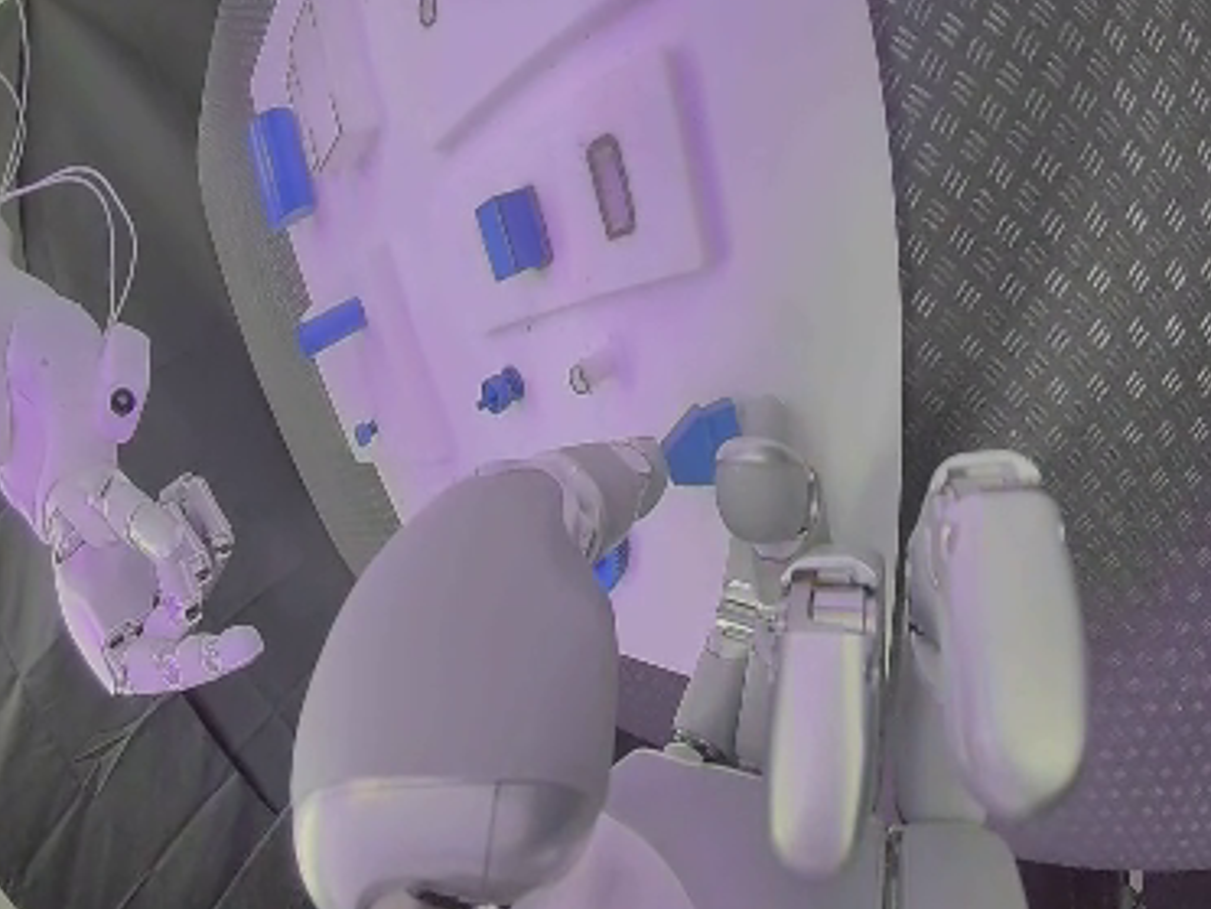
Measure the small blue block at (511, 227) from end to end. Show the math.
Physical size ≈ 2.0 cm
Edges: (503, 197), (524, 270)
Apparent size = sqrt((524 - 503)^2 + (270 - 197)^2) = 76 px
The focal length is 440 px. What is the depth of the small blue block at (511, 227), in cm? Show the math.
Distance from the camera = focal length * physical size / apparent size = 440 * 2.0 / 76 = 11.6 cm
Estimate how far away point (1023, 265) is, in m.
0.080
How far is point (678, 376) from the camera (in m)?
0.138
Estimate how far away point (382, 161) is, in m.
0.161
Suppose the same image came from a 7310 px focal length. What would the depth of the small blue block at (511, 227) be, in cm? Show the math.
Distance from the camera = focal length * physical size / apparent size = 7310 * 2.0 / 76 = 192.4 cm
